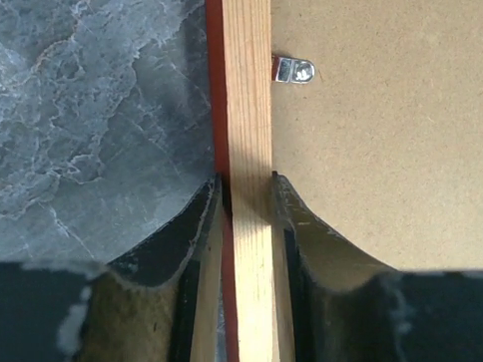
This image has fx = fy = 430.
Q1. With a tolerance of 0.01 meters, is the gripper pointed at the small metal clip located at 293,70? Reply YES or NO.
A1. NO

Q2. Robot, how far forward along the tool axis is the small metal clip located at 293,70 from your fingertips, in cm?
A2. 2.8

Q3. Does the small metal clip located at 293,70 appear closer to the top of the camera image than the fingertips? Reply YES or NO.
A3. YES

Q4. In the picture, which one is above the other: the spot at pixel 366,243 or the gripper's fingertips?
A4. the gripper's fingertips

